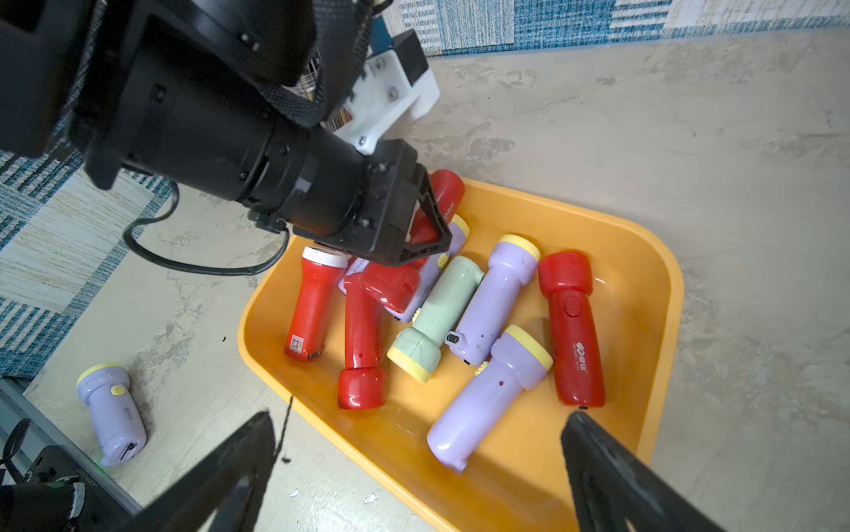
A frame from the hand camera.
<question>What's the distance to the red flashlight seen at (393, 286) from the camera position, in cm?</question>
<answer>approx. 27.1 cm</answer>
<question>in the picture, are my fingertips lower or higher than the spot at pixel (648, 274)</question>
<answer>lower</answer>
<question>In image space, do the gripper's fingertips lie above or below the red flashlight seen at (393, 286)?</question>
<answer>below</answer>
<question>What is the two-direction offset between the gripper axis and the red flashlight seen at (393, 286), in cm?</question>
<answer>left: 2.6 cm, down: 5.0 cm</answer>
